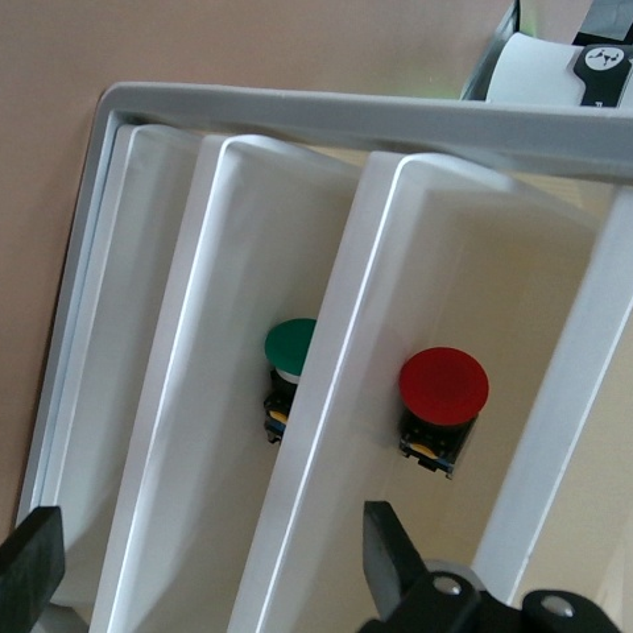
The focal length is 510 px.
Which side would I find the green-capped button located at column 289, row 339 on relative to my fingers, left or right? I'm going with right.
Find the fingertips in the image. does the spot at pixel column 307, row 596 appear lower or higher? The spot at pixel column 307, row 596 is lower in the image.
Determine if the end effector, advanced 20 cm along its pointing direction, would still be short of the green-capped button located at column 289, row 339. No
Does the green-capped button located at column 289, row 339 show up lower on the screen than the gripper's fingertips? No.
